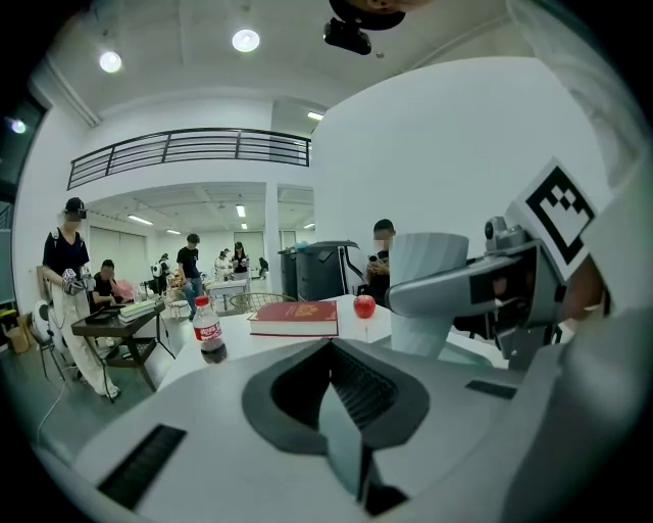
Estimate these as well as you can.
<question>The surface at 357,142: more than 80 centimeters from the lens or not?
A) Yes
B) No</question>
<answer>A) Yes</answer>
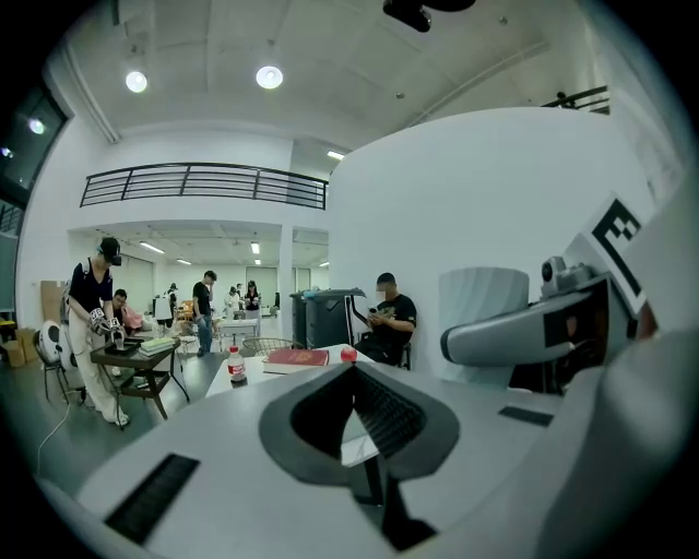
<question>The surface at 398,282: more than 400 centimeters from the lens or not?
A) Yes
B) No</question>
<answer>B) No</answer>
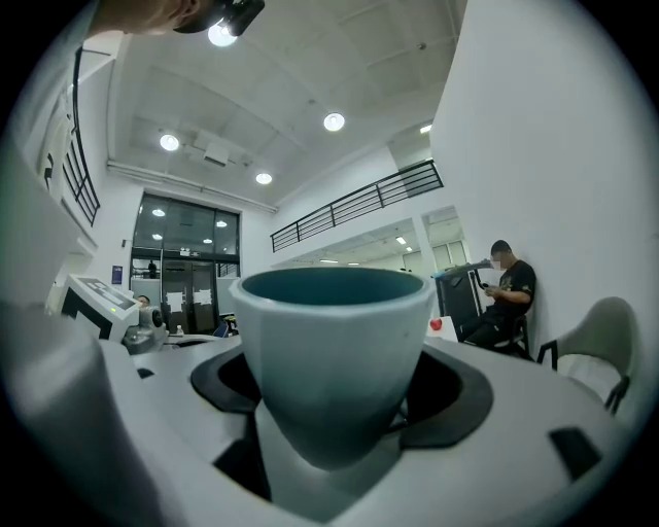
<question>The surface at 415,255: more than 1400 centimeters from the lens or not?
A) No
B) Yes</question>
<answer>A) No</answer>
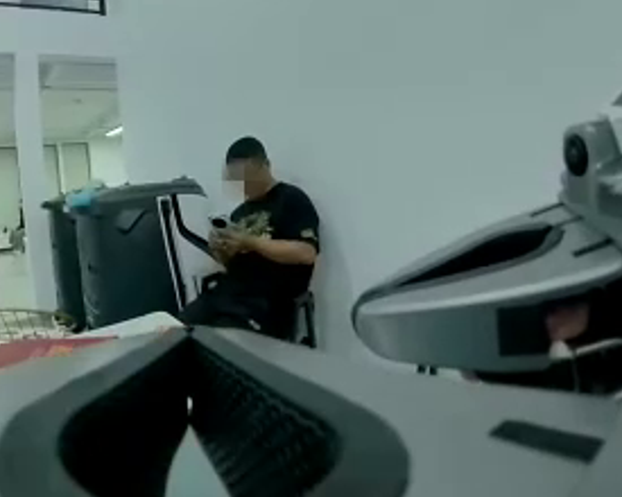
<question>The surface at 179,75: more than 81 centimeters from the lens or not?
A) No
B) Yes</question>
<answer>B) Yes</answer>
